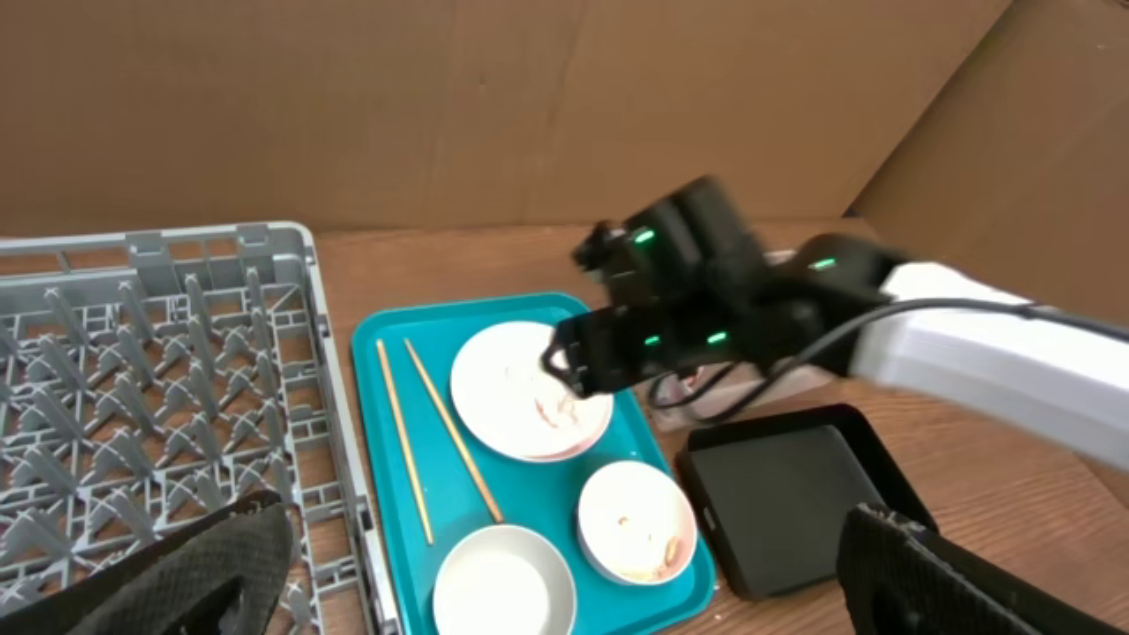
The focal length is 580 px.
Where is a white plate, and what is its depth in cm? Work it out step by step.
Location: (535, 424)
Opposite edges: (474, 337), (577, 454)
Size in pixels = √((577 - 474)² + (454 - 337)²) = 156 px
Real size ≈ 17.7 cm
Depth = focal length × real size / size in pixels = 580 × 17.7 / 156 = 65.8 cm
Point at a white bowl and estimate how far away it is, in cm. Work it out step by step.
Location: (503, 581)
Opposite edges: (436, 579), (572, 579)
Size in pixels = 572 - 436 = 136 px
Real size ≈ 11.6 cm
Depth = focal length × real size / size in pixels = 580 × 11.6 / 136 = 49.5 cm
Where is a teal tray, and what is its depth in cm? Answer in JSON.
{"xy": [535, 491], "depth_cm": 59.0}
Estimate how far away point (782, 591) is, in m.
0.574
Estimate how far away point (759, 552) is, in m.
0.615
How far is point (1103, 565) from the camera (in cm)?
73.5
